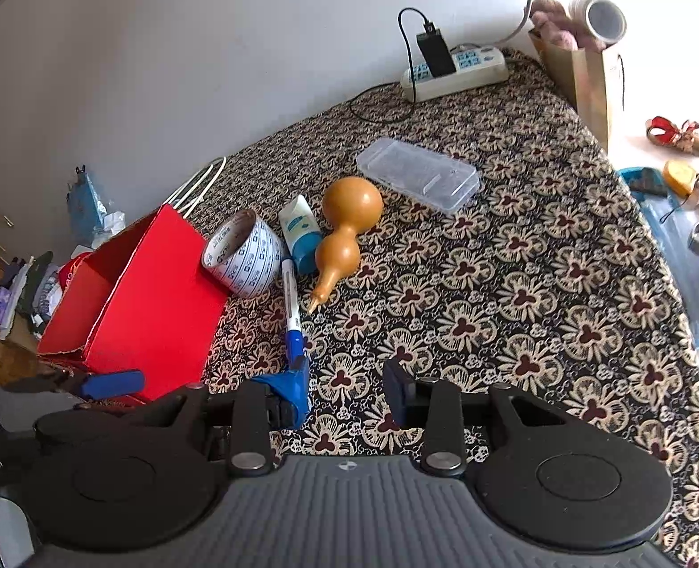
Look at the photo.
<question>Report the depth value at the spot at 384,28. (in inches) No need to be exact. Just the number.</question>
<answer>18</answer>
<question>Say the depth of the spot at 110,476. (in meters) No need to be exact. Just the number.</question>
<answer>0.04</answer>
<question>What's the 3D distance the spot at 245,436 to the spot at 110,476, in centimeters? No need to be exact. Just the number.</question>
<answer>3</answer>
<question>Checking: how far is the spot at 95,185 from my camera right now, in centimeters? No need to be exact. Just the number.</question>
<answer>80</answer>
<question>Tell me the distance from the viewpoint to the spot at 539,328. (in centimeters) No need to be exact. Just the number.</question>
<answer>19</answer>
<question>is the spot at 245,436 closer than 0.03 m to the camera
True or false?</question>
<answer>False.</answer>
